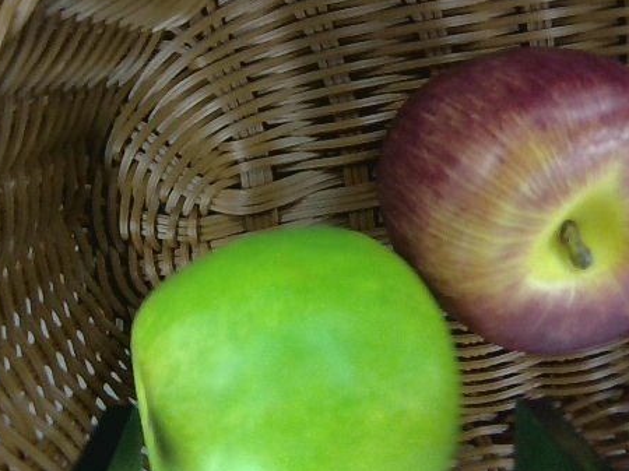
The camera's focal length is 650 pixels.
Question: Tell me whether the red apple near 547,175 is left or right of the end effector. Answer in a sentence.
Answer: Compared with the jaws, the red apple near 547,175 is off to the right.

